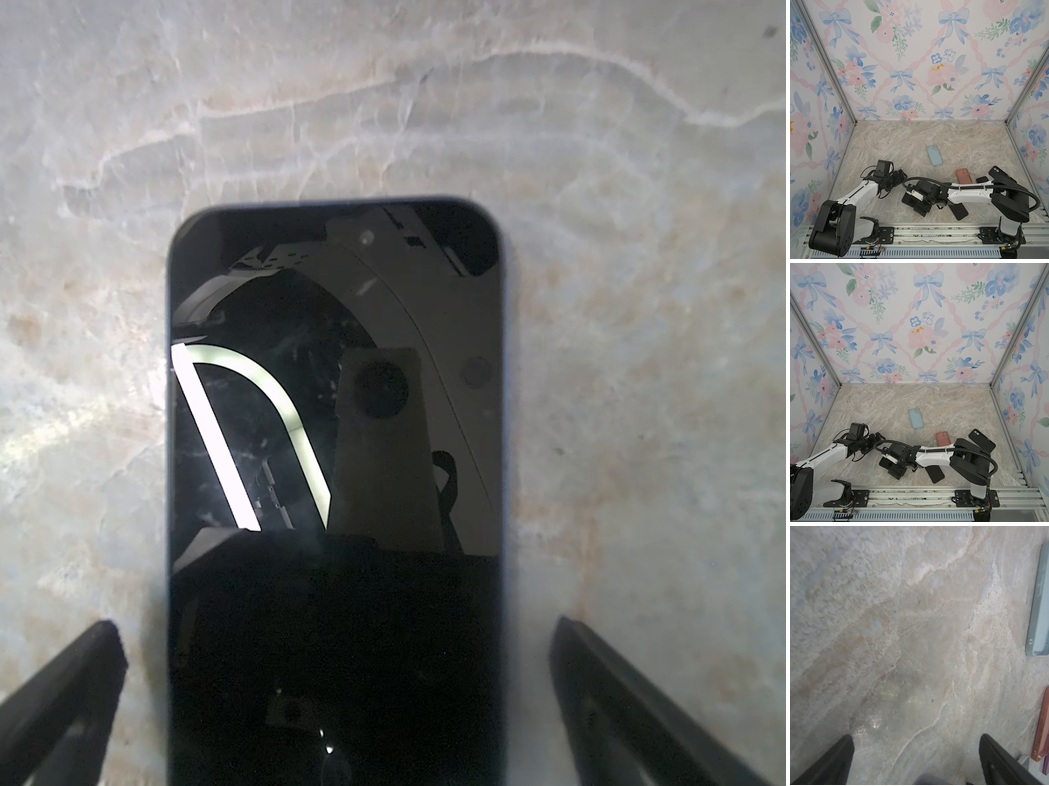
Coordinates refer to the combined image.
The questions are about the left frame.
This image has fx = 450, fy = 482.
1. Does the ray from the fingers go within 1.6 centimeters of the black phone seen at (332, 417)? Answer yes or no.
no
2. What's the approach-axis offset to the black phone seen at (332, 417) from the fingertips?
24 millimeters
